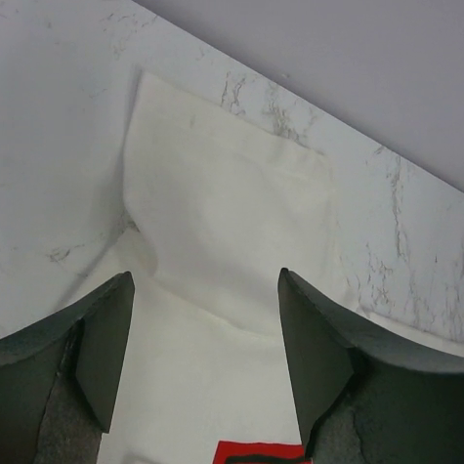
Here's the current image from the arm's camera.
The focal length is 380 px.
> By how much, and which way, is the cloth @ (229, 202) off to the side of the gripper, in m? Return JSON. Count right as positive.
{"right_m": 0.017}
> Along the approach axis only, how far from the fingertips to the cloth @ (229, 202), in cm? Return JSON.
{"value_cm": 11.1}
